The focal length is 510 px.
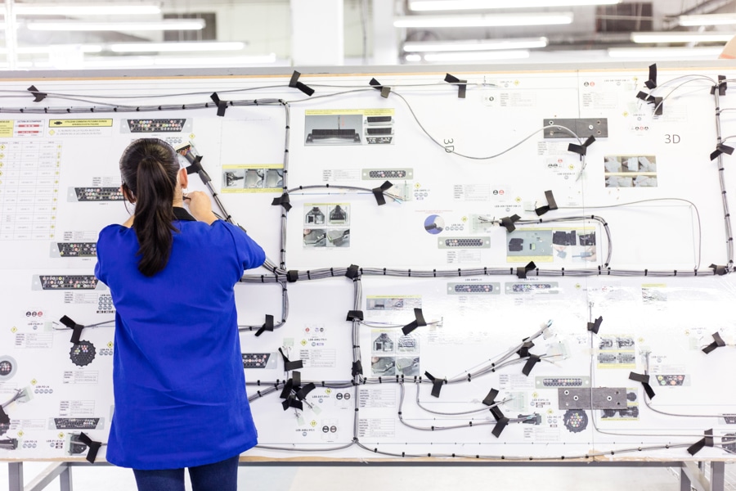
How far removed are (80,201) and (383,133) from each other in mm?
1108

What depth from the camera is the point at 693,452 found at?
166 cm

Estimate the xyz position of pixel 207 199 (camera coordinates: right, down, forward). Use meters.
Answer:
(-0.51, -0.15, 1.61)

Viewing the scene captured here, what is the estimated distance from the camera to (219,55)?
5.86m

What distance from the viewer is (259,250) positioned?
1429 mm

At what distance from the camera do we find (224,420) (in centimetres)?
126

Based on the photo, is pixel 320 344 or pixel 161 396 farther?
pixel 320 344

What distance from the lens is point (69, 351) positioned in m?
1.75

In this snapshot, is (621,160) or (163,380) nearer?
(163,380)

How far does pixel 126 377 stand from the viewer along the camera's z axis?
1260 mm

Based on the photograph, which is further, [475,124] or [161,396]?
[475,124]

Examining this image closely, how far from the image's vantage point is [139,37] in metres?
6.20

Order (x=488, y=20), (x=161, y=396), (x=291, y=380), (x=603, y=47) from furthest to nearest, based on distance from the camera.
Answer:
(x=603, y=47), (x=488, y=20), (x=291, y=380), (x=161, y=396)

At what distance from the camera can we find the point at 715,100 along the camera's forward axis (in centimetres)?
177

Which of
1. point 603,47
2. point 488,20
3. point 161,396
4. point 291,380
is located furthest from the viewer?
point 603,47

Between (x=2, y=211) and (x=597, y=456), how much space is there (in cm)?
223

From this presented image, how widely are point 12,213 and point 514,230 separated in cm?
178

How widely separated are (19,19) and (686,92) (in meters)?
6.45

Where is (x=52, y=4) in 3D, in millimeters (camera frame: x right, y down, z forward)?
(-3235, -2471, 5191)

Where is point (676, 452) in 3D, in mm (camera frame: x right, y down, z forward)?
(1020, 685, 1672)

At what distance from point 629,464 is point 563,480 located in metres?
1.23

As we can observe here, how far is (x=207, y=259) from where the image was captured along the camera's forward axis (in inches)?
49.3

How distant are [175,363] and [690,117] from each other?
1838 mm
